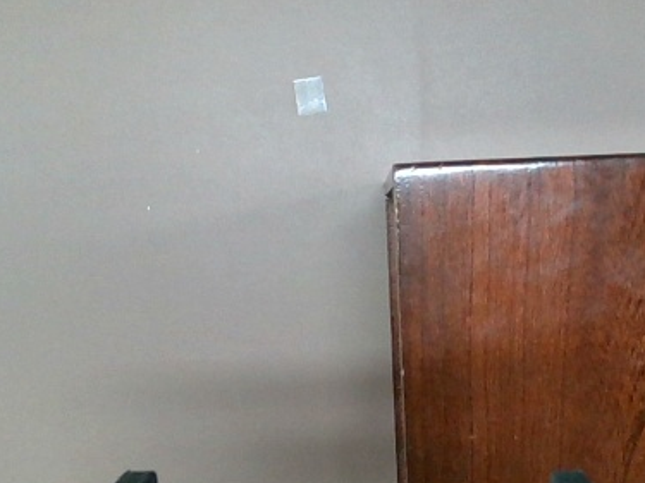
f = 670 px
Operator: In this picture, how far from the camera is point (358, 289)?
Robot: Roughly 0.577m from the viewpoint.
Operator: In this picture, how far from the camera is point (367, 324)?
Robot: Roughly 0.577m from the viewpoint.
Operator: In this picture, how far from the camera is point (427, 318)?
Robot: Roughly 0.361m from the viewpoint.
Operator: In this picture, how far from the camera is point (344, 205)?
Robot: Roughly 0.576m from the viewpoint.
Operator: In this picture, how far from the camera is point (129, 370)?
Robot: Roughly 0.592m from the viewpoint.
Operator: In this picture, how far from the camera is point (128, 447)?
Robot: Roughly 0.594m from the viewpoint.
